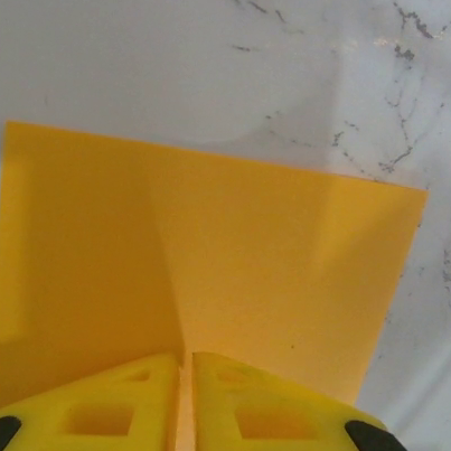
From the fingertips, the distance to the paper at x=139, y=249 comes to 34 millimetres.
